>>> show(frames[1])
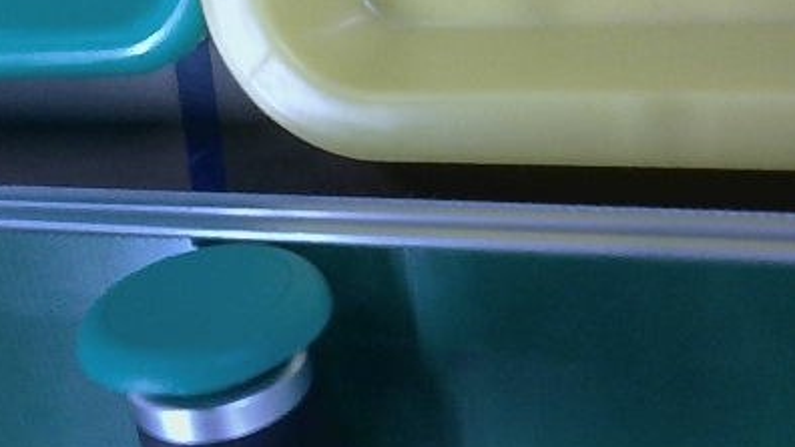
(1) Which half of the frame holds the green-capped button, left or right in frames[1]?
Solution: left
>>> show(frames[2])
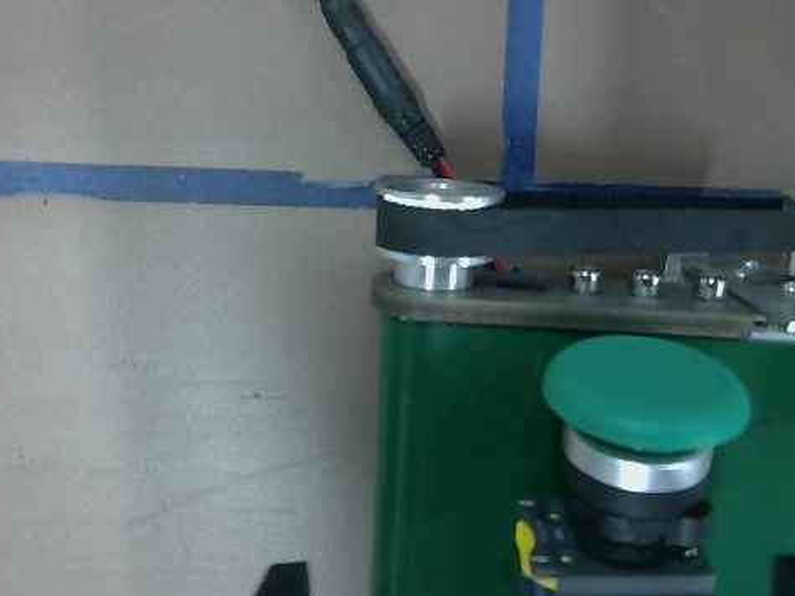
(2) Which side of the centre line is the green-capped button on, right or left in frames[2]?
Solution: right
